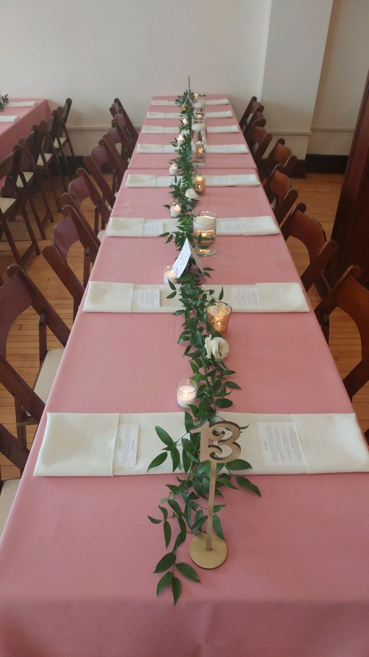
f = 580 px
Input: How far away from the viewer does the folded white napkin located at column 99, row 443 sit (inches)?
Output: 51.5 in
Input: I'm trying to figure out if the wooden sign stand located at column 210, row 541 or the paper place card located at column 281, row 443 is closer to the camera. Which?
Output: the wooden sign stand
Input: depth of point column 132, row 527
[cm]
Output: 115.9 cm
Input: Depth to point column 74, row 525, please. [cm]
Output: 116.3 cm
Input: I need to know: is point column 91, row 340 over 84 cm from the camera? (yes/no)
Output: yes
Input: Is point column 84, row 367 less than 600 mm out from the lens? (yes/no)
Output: no
